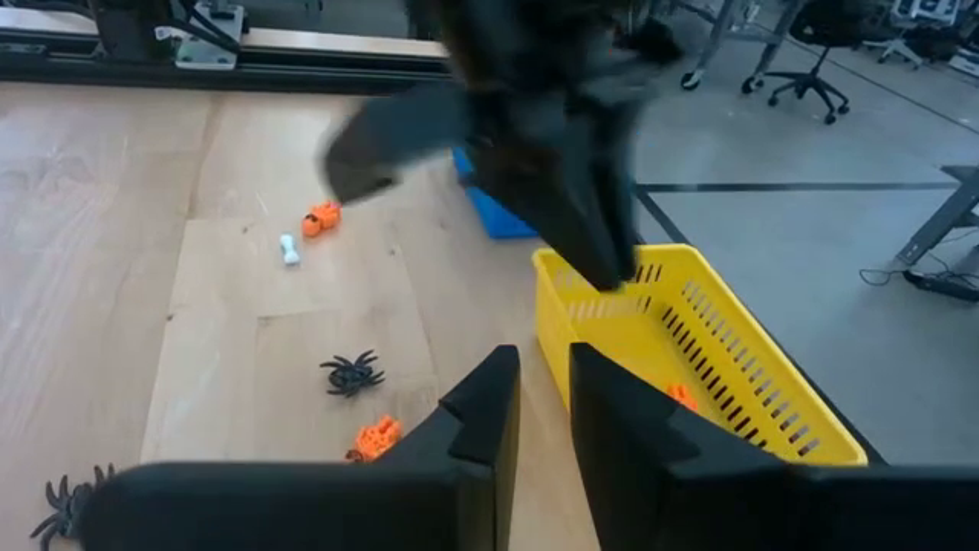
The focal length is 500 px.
Input: Tool tip moves 8 centimetres along its heading. Still short of the yellow bin at 670,326 afterwards? Return a boolean.
Output: true
Input: whats the distance gripper tips -> the black spider at 58,525
[cm] Answer in a sentence.
Output: Distance from the claw tips to the black spider at 58,525 is estimated at 21.9 centimetres.
Input: Exercise: find the lateral displacement from the fingertips to the yellow bin at 670,326. [cm] Answer in a sentence.
Output: The left/right gap between the gripper fingers and the yellow bin at 670,326 measures 10.6 centimetres right.
